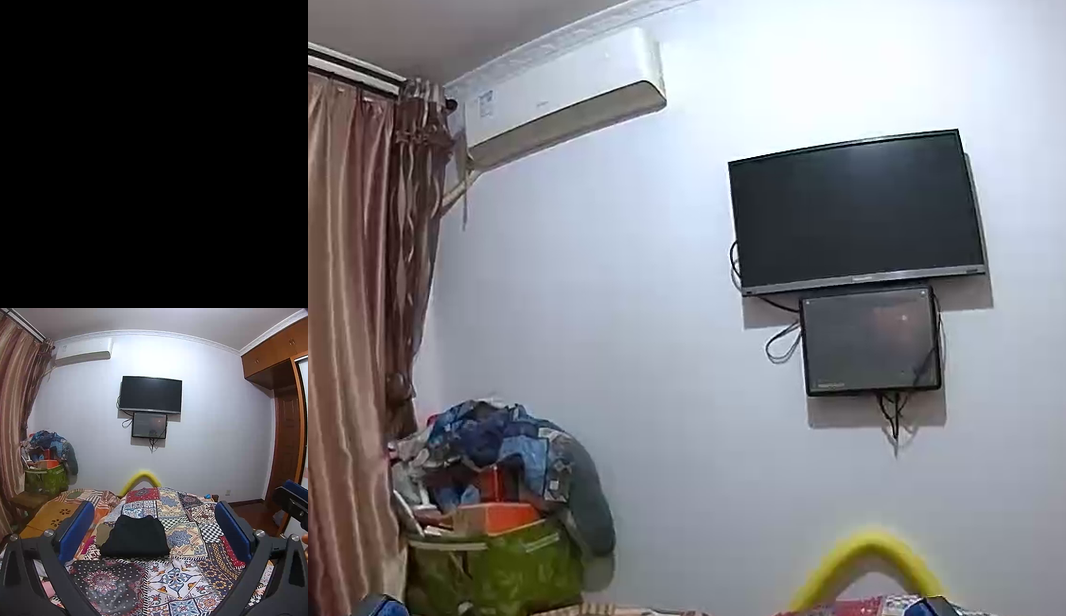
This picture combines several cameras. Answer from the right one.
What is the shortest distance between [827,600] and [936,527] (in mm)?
407

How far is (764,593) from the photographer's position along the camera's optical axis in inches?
65.93

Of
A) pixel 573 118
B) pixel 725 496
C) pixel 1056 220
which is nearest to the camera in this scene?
pixel 1056 220

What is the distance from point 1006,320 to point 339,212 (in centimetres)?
224.3

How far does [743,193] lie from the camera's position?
1.786 metres

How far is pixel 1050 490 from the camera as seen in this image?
4.580 feet

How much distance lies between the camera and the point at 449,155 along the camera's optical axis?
2.400 meters

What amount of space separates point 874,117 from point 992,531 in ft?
4.258

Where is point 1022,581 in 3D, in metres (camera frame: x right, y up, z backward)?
(1.010, -0.737, -1.384)

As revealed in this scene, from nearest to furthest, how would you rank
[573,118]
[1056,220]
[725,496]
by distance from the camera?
[1056,220]
[725,496]
[573,118]

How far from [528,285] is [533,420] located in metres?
0.544

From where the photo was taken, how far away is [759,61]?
190.3 centimetres

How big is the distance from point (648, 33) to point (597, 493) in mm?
1709

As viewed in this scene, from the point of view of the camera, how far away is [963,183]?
1538 millimetres

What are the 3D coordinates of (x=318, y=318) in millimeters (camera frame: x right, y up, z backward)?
(-1234, 27, -1708)

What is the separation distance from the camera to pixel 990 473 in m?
1.474

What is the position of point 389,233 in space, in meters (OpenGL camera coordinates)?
(-1.172, 0.352, -2.142)

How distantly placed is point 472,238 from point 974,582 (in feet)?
7.269

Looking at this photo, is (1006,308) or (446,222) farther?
(446,222)

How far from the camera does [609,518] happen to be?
1851 millimetres

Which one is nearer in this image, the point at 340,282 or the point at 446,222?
the point at 340,282

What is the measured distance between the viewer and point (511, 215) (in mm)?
2230

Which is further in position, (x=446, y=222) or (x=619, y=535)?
(x=446, y=222)
